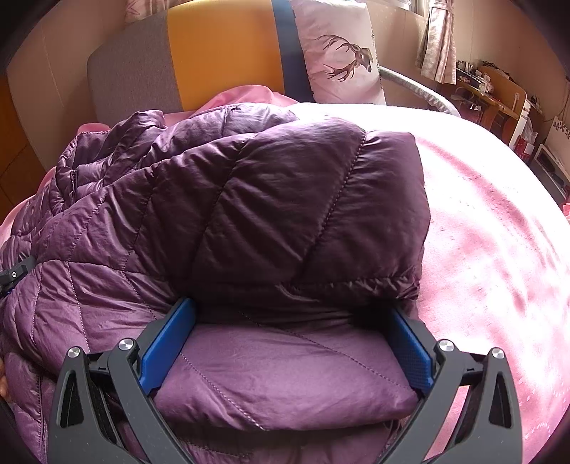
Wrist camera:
<question>Out of the point at (360, 283) and the point at (187, 125), which one is the farther away?
[A] the point at (360, 283) [B] the point at (187, 125)</question>
<answer>B</answer>
<question>Please compare the point at (170, 92) and the point at (373, 295) and say which is nearer to the camera.
[A] the point at (170, 92) [B] the point at (373, 295)</question>
<answer>B</answer>
<question>Please determine how far apart the point at (187, 125) and the point at (360, 283) are.
[A] 70 centimeters [B] 18 centimeters [C] 140 centimeters [D] 35 centimeters</question>
<answer>B</answer>
<question>Let me check the distance from the point at (176, 365) to the point at (170, 92).
[A] 48 centimeters [B] 138 centimeters [C] 81 centimeters</question>
<answer>C</answer>
<question>I need the actual distance from the point at (183, 232) to the point at (373, 295), not the on-screen one.
[A] 15 centimeters [B] 9 centimeters</question>
<answer>B</answer>
